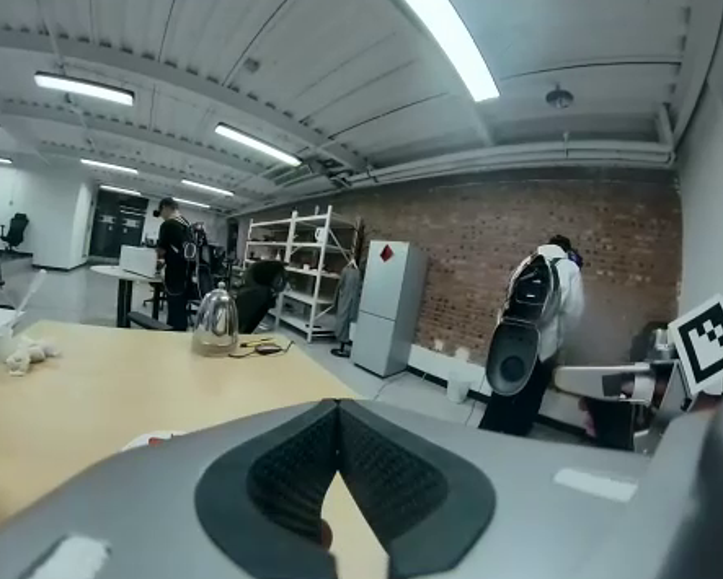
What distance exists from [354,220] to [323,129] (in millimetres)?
1421

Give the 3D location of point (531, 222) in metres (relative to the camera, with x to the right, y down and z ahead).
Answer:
(1.763, -0.672, 2.274)

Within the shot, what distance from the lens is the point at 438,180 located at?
293.9cm

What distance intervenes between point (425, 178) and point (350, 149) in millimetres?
1137

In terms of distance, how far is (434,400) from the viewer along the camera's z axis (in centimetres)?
233.8

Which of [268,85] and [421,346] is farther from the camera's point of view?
[421,346]

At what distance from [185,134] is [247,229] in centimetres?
231.1

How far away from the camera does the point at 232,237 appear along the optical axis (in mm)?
4654

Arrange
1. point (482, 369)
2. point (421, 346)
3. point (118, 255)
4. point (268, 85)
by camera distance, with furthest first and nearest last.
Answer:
point (118, 255)
point (421, 346)
point (482, 369)
point (268, 85)

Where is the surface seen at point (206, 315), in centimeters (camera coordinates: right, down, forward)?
(-48.5, 8.6, 68.3)

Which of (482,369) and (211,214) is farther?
(211,214)

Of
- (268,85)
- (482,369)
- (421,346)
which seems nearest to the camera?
(268,85)

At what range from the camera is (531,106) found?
1732 mm

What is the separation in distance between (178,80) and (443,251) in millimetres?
3380

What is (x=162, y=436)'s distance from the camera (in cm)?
30.2

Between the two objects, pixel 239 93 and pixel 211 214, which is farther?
pixel 211 214

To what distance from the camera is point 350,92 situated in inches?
79.43

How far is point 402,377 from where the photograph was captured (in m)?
2.81

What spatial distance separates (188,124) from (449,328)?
4391 mm

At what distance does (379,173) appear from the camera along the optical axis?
3093 mm

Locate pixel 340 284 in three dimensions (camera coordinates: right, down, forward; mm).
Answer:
(-275, -65, 3198)

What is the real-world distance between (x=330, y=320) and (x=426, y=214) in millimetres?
2065

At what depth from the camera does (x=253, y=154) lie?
11.572ft
